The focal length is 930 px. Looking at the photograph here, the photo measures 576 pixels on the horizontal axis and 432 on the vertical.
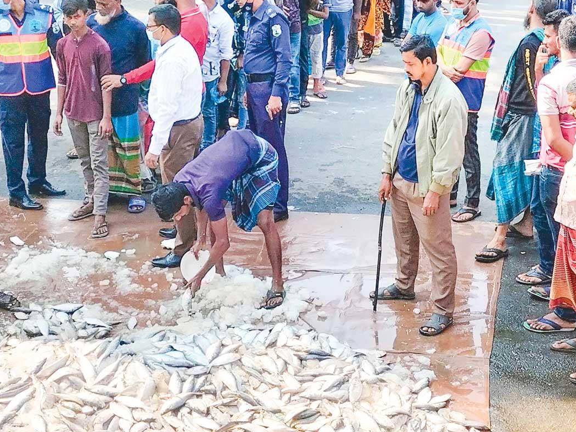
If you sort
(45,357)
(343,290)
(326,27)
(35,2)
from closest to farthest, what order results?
(45,357), (343,290), (35,2), (326,27)

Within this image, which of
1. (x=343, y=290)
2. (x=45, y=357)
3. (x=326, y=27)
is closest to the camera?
(x=45, y=357)

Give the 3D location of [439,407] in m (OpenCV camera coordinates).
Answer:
(0.94, 1.18, 5.64)

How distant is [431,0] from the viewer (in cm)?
877

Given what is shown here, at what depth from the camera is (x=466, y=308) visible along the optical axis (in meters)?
6.94

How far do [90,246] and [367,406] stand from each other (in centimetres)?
355

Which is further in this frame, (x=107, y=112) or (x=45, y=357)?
(x=107, y=112)

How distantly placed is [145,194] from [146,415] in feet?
13.1

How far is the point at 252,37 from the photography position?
8.37 m

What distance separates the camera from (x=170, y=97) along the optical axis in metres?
7.65

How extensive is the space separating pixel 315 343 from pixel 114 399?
142 centimetres

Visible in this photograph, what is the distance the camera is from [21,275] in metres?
7.68

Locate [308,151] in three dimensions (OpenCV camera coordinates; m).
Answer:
(0.24, -0.71, 10.25)

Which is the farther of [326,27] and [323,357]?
[326,27]

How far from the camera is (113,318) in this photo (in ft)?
22.9

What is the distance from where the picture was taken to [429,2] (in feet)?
28.9

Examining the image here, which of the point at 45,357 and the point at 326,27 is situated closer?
the point at 45,357

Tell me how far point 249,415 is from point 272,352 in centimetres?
76

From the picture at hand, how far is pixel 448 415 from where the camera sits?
18.3 ft

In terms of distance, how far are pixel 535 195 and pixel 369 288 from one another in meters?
1.59

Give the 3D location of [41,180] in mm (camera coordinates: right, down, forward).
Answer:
(-2391, -342, 9221)

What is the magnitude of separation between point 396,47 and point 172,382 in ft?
33.3

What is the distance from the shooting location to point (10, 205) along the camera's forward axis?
29.5 feet
